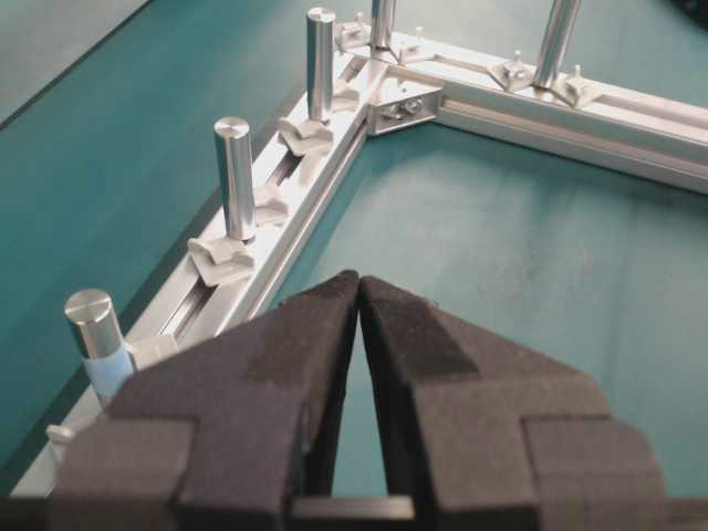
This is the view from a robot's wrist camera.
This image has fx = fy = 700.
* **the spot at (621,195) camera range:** 33.5 cm
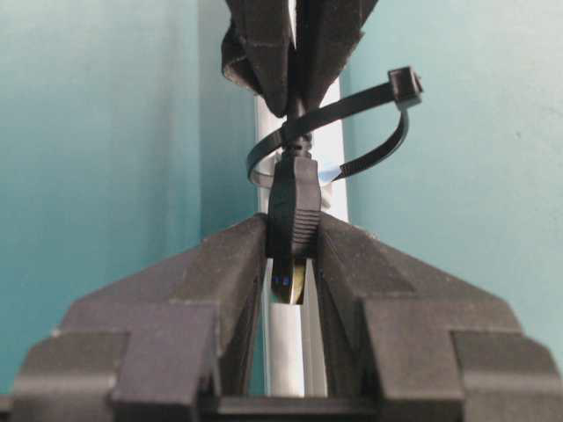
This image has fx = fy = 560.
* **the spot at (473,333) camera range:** 7.2 cm
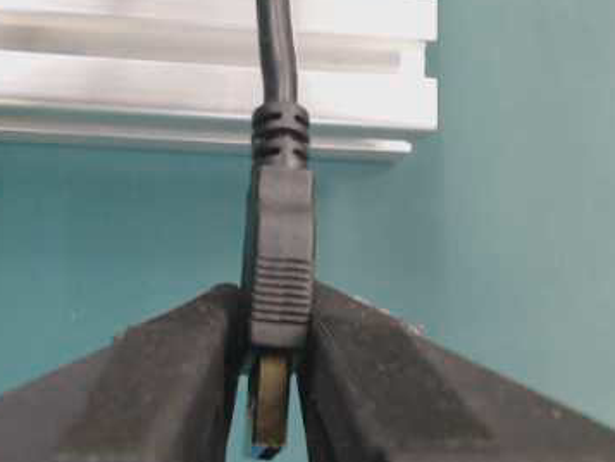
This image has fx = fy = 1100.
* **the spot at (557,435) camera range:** 8.5 cm
